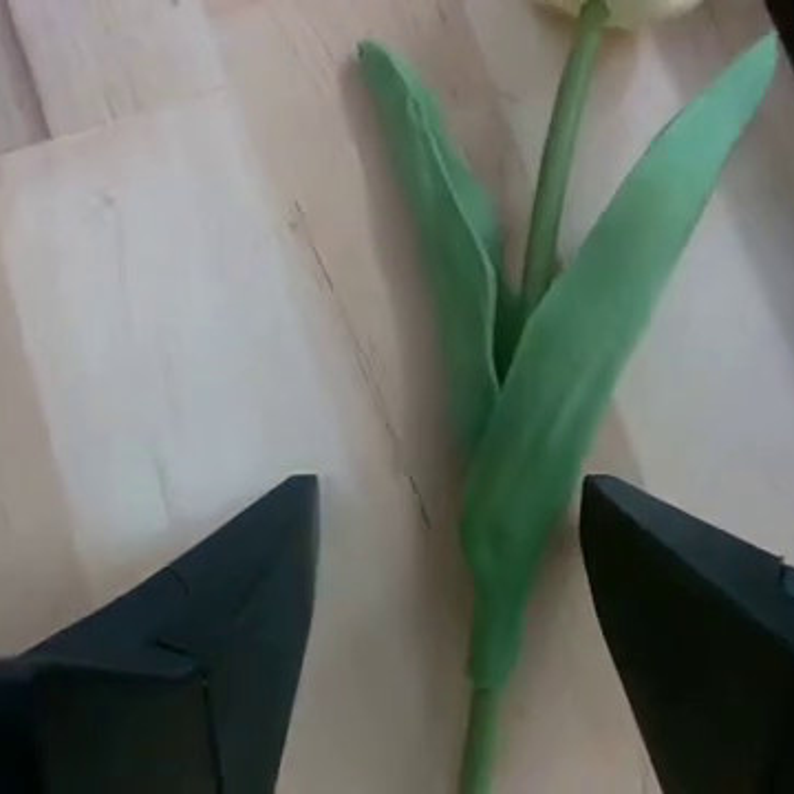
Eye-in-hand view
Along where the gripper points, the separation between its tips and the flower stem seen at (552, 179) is 2.4 cm.
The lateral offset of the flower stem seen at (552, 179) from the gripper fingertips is 1.4 cm to the right.
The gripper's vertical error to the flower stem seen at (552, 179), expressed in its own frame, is 4.7 cm up.
